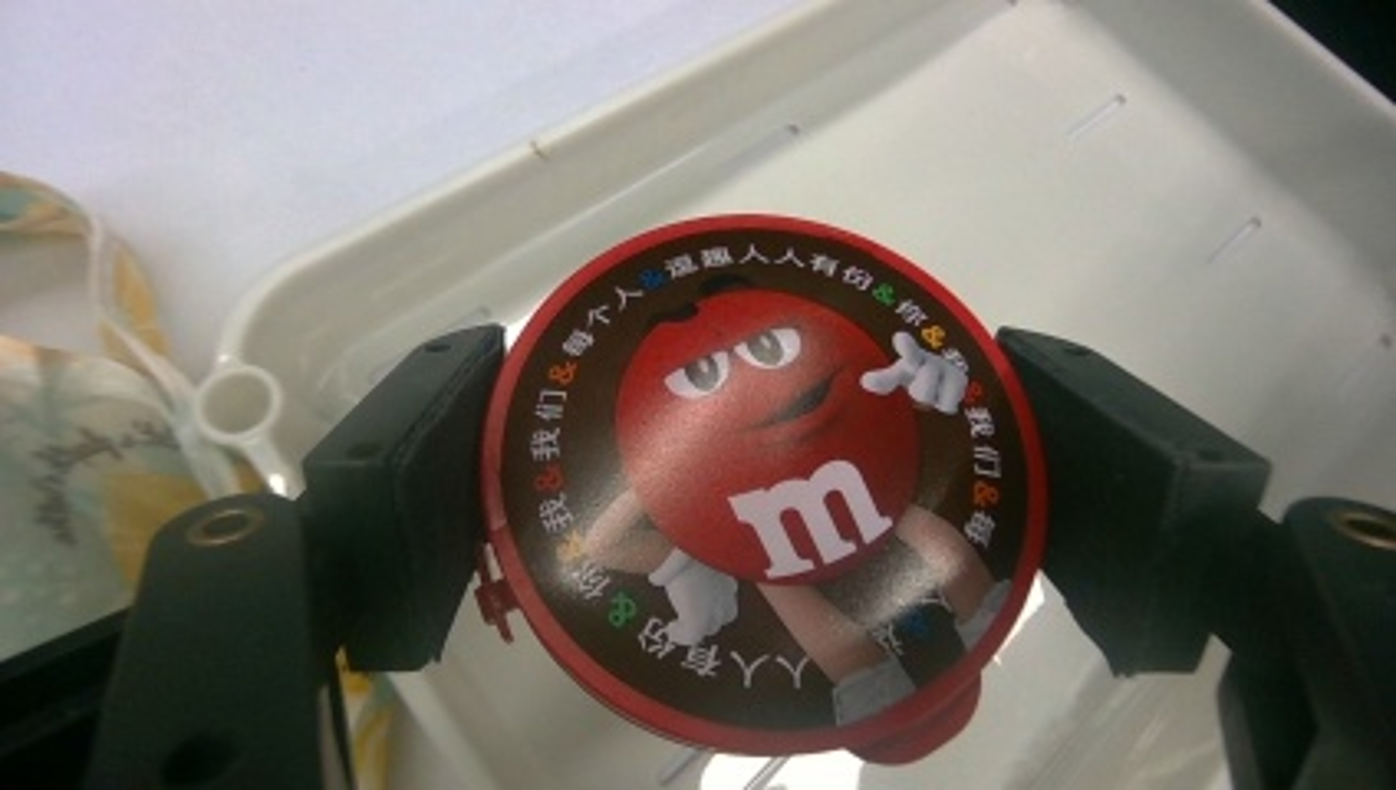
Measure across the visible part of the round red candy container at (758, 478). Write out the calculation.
Actual size ≈ 6.4 cm
Opposite edges: (484, 461), (1045, 508)
Size in the image = √((1045 - 484)² + (508 - 461)²) = 563 px
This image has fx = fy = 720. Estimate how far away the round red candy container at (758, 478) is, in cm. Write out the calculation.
Depth = focal length · actual size / size in the image = 720 · 6.4 / 563 = 8.2 cm
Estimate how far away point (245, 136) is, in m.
0.205
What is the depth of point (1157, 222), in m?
0.249
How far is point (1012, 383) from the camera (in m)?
0.089
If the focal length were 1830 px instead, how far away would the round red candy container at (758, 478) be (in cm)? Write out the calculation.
Depth = focal length · actual size / size in the image = 1830 · 6.4 / 563 = 20.8 cm
